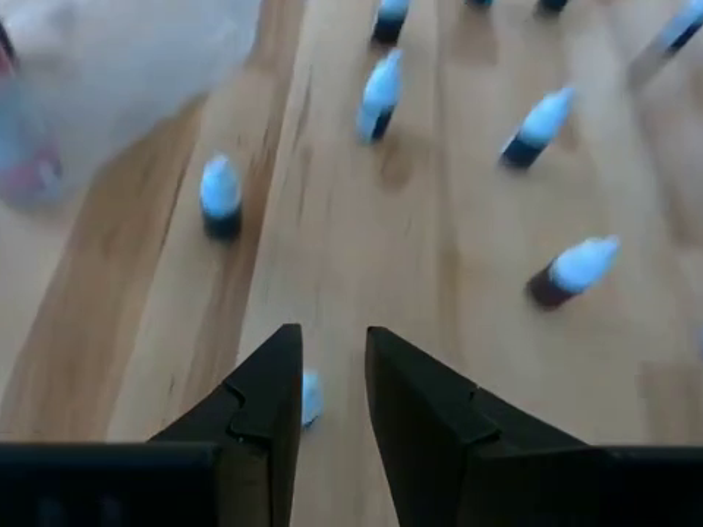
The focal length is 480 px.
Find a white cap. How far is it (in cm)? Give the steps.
Position in the image: (582, 264)
Opposite edges: (573, 247), (601, 275)
Apparent size = √((601 − 573)² + (275 − 247)²) = 40 px
Real size ≈ 1.6 cm
Distance = focal length × real size ÷ apparent size = 480 × 1.6 ÷ 40 = 19.2 cm
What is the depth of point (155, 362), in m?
0.20
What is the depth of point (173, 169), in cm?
24.9
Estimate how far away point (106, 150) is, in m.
0.25
